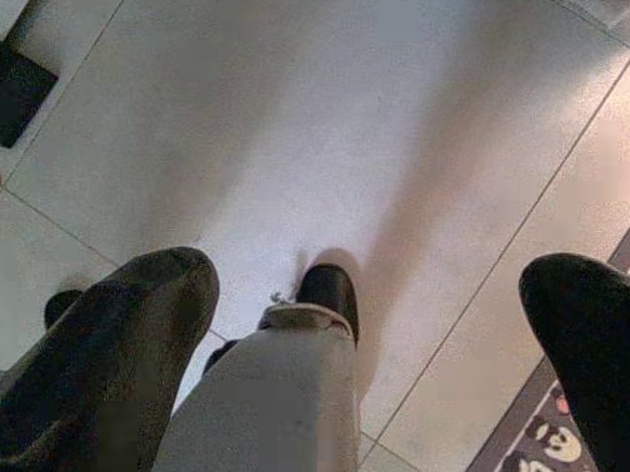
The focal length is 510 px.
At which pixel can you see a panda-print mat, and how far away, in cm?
(538, 471), 61.9 cm

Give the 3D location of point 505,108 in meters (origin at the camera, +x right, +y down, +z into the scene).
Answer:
(0.226, -0.152, 0.581)

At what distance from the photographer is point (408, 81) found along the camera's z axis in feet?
1.911

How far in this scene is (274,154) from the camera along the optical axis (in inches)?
23.84

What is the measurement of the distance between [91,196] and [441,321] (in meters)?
0.455

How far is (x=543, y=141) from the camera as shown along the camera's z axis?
584mm

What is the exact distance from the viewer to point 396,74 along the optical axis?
58.3cm

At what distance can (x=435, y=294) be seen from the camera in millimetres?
609

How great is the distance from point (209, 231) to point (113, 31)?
26.9cm

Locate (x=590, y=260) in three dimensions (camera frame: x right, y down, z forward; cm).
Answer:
(5.1, 0.4, 9.1)

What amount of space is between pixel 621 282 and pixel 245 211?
0.554 m

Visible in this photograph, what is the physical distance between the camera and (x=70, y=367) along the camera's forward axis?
0.063 m

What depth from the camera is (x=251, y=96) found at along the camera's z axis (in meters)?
0.603

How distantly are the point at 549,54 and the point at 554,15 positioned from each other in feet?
0.147

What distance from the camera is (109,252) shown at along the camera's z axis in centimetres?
63.6
